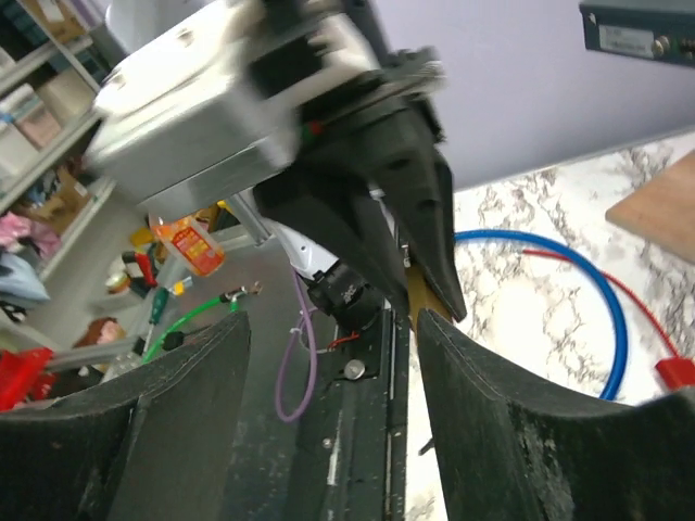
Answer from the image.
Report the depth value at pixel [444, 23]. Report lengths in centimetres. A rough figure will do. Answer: ~60 centimetres
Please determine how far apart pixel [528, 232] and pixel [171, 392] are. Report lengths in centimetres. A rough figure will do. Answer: ~60 centimetres
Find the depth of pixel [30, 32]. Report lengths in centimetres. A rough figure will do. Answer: ~213 centimetres
